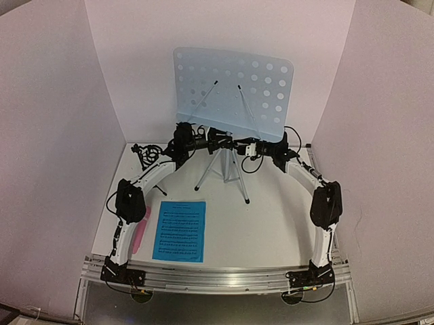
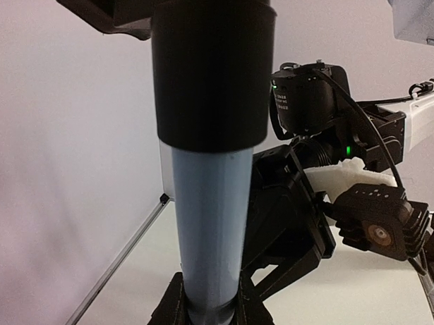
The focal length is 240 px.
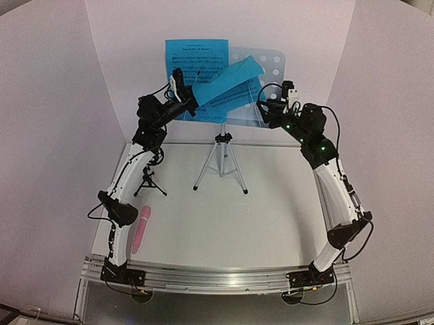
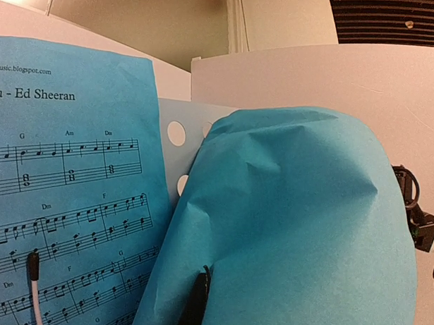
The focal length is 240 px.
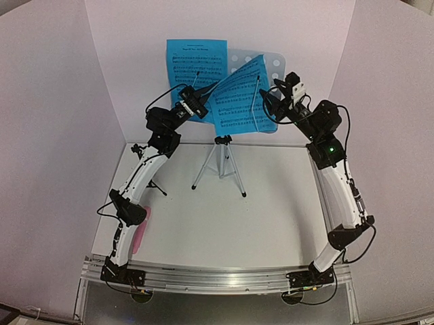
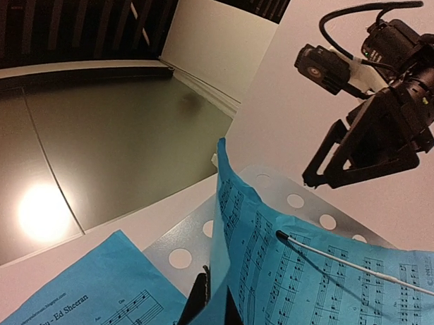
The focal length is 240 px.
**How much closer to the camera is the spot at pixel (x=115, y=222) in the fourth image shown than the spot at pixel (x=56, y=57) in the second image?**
16.7cm

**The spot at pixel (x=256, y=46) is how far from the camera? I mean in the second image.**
3.9cm

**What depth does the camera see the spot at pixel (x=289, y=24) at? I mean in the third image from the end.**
109.3cm

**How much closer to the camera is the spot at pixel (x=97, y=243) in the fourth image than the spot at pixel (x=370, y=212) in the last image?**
43.4cm

